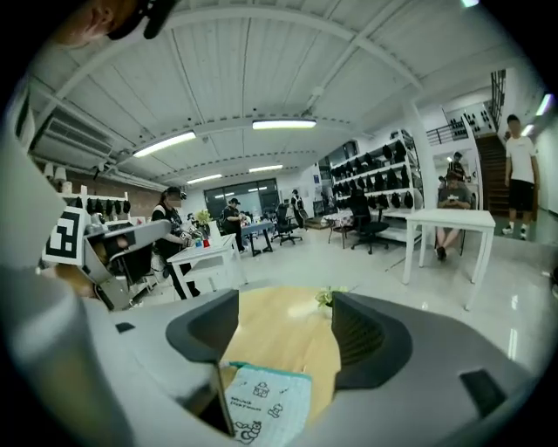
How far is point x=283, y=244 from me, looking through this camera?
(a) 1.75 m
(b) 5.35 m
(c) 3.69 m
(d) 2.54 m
(c) 3.69 m
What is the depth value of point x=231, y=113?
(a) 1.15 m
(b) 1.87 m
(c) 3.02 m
(b) 1.87 m
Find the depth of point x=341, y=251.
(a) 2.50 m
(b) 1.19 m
(a) 2.50 m
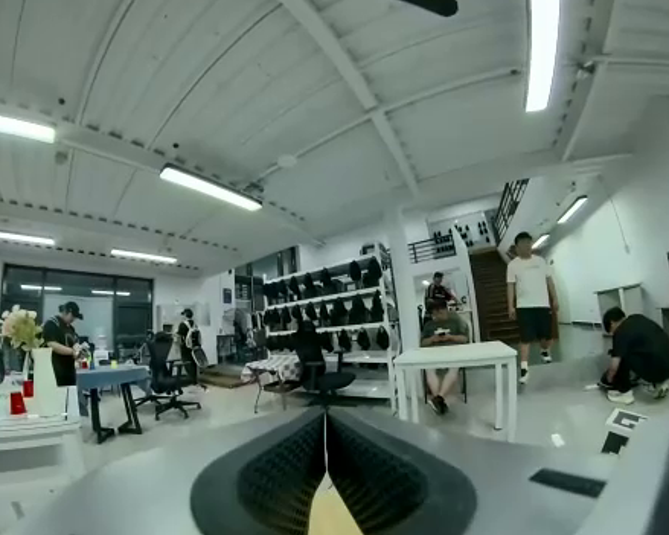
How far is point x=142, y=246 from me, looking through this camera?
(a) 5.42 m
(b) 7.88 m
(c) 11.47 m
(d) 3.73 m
(d) 3.73 m
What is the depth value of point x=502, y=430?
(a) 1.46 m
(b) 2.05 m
(a) 1.46 m
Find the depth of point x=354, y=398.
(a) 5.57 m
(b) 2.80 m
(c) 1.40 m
(b) 2.80 m
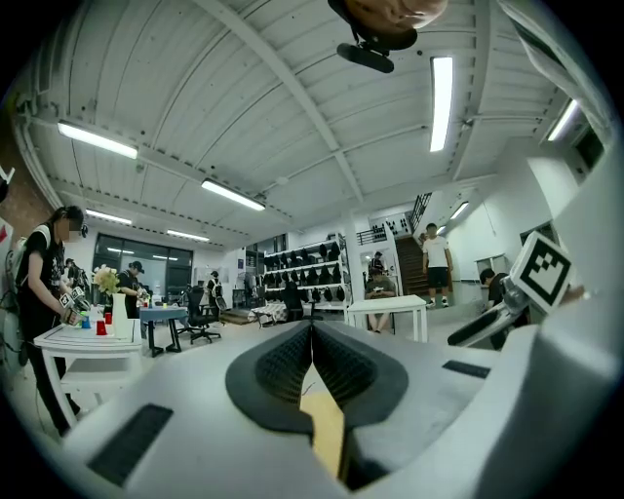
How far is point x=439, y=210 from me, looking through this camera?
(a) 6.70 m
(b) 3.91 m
(b) 3.91 m
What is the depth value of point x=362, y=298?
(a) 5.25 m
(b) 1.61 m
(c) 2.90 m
(c) 2.90 m
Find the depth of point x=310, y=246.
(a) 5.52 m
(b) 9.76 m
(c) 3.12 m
(c) 3.12 m
